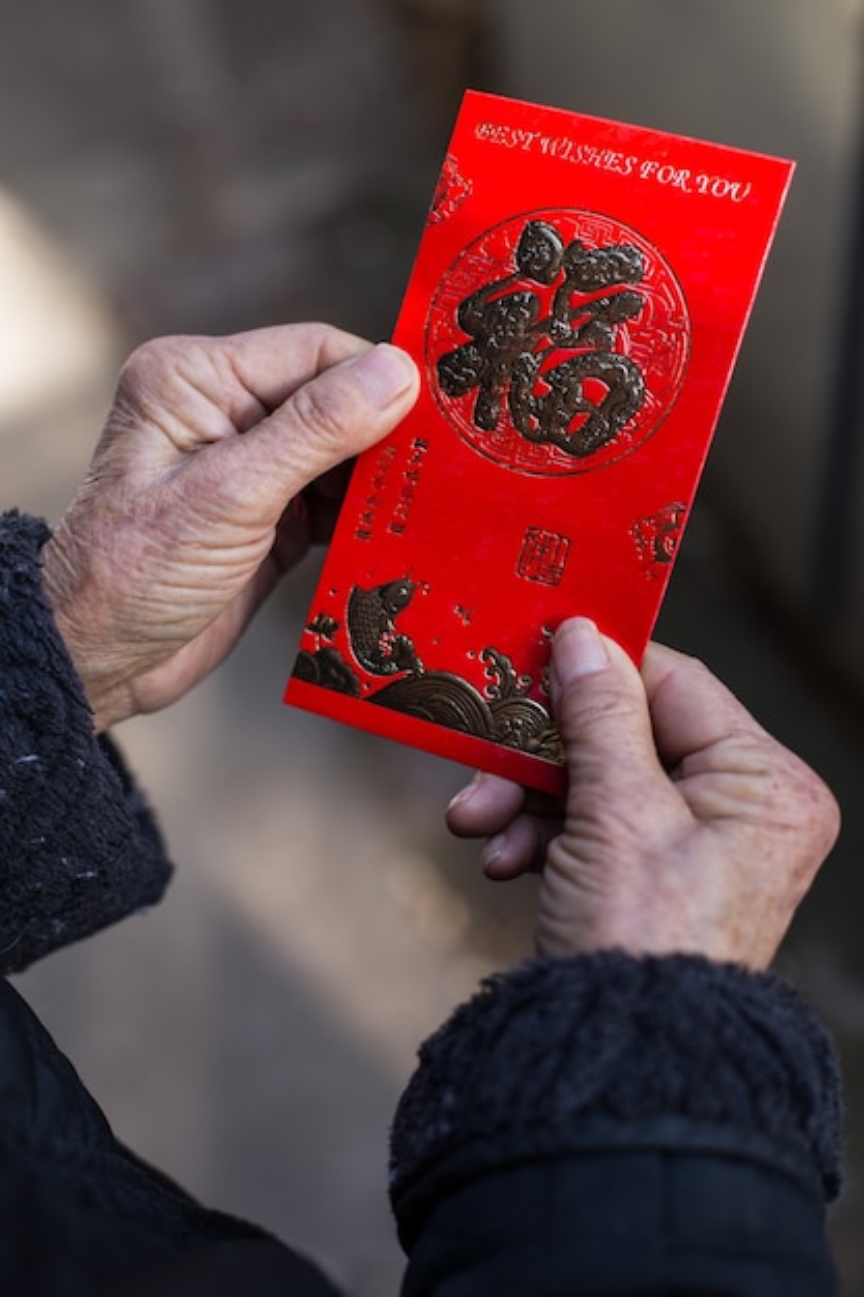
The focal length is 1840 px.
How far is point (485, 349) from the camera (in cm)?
52.6
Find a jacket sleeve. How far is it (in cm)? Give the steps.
Location: (620, 1138)
Edge pixels: (392, 1159), (840, 1113)
Span in pixels = √((840 − 392)² + (1159 − 1113)²) = 450 px
Physical span ≈ 10.0 cm
Distance = focal length × physical span / span in pixels = 1840 × 10.0 / 450 = 40.9 cm
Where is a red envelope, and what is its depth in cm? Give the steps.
Location: (535, 423)
Edge pixels: (417, 746), (653, 131)
Span in pixels = √((653 − 417)² + (746 − 131)²) = 659 px
Physical span ≈ 18.7 cm
Distance = focal length × physical span / span in pixels = 1840 × 18.7 / 659 = 52.2 cm
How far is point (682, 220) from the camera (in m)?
0.508
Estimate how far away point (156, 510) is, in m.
0.527
